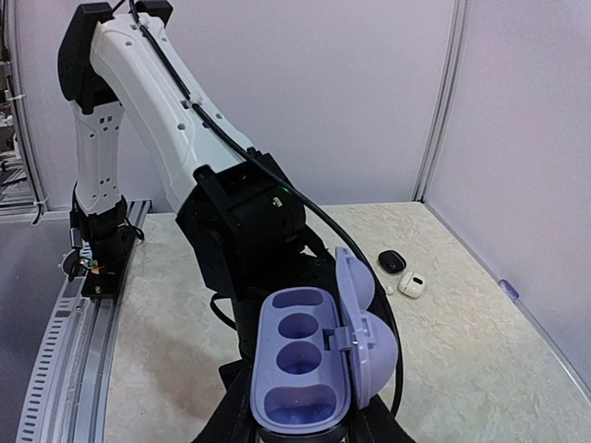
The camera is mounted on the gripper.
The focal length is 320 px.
1. Pixel (352, 364) nearer to the lens than pixel (419, 426)?
Yep
2. How far does the camera sit from pixel (82, 51), in millimeters? No need to be exact. Say it as you would aloud.
Two hundred thirteen millimetres
3. Is pixel (489, 31) more than 250 millimetres from where the picture was taken?
Yep
4. Could you estimate how far pixel (154, 281) is from the camera, in millimeters? No need to be exact. Say it as you would aloud.
Four hundred ninety-three millimetres
